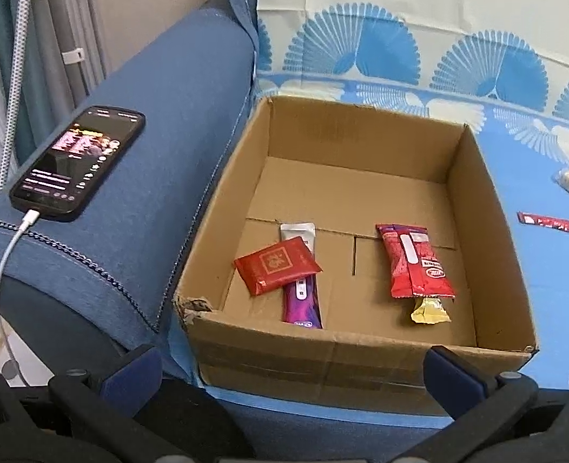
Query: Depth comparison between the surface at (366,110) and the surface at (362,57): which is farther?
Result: surface at (362,57)
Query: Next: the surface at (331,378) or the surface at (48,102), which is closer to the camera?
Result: surface at (331,378)
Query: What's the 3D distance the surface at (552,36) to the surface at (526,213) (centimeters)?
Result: 42.7
